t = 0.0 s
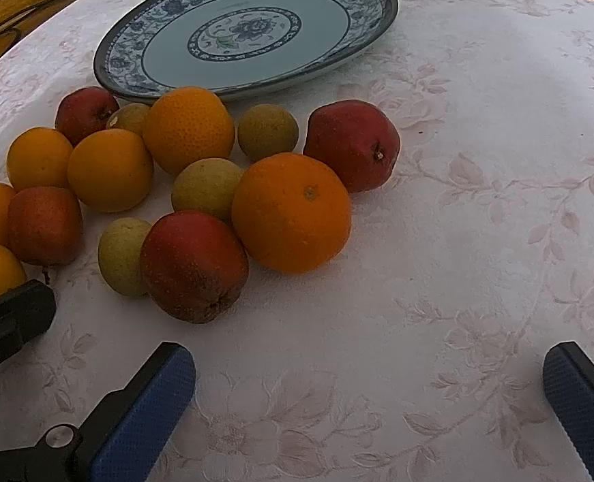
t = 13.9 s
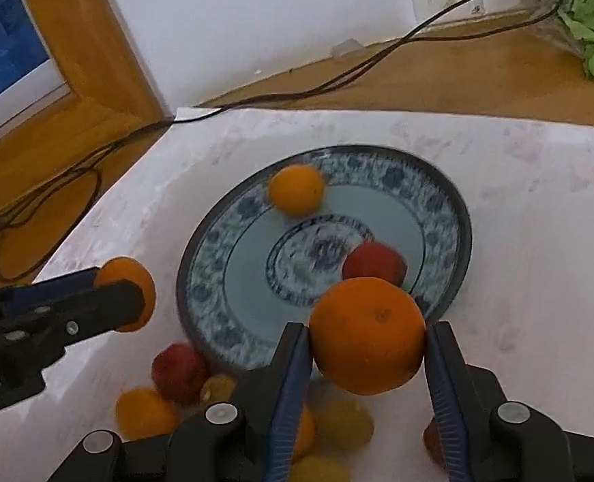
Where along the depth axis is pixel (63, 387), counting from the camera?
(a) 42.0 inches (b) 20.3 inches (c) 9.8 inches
c
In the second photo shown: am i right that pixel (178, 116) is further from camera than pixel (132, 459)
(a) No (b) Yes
b
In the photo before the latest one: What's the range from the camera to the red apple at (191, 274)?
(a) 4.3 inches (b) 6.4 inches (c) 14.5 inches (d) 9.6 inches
a
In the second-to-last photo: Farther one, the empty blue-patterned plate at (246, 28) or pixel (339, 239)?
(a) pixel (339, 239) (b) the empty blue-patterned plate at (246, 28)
b
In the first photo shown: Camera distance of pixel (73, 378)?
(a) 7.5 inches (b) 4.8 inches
b
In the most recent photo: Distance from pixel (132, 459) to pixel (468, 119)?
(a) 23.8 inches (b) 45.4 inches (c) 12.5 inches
c
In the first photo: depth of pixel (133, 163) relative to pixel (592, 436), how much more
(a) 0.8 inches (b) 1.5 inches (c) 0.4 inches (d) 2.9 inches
d
